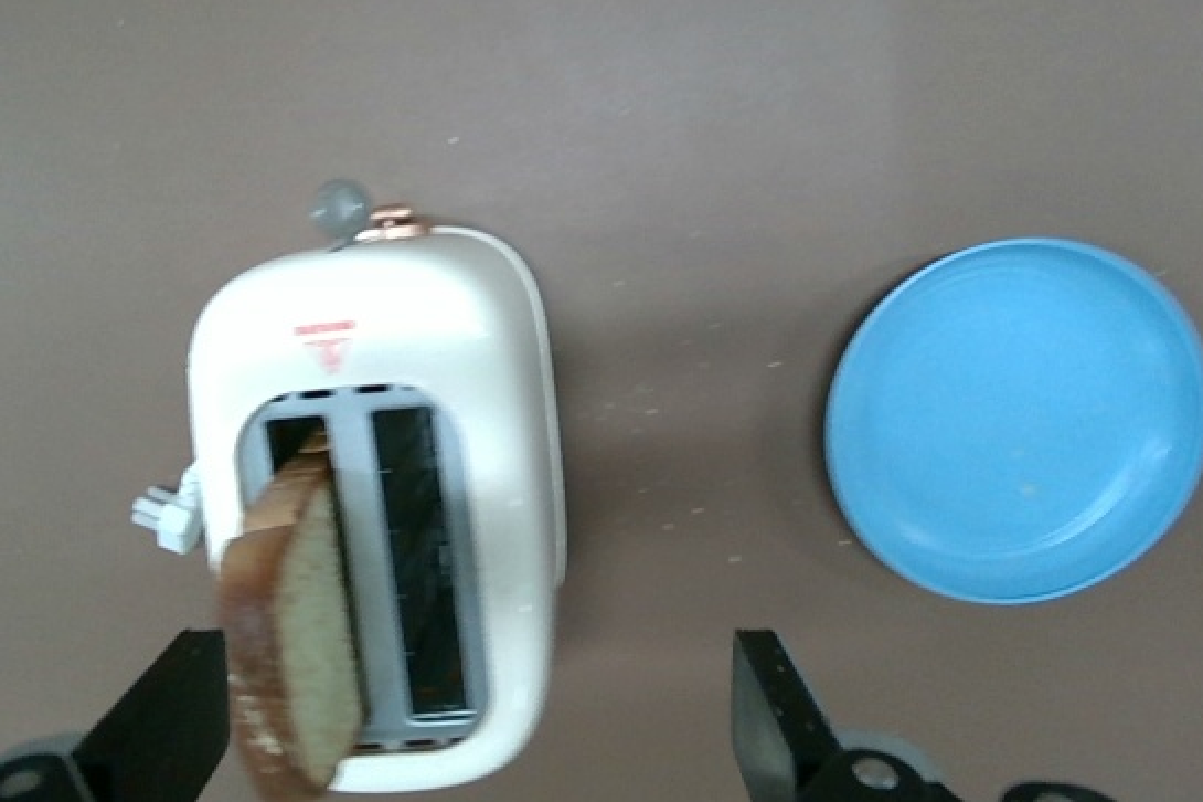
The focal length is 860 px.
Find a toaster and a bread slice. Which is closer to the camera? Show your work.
Toaster: at (394, 345), depth ~ 31.8 cm
Bread slice: at (296, 701), depth ~ 27.7 cm
Depths: 27.7 < 31.8
Closer to the camera: bread slice
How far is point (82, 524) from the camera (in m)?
0.512
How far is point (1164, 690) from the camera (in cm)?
49.1
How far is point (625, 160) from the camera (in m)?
0.465
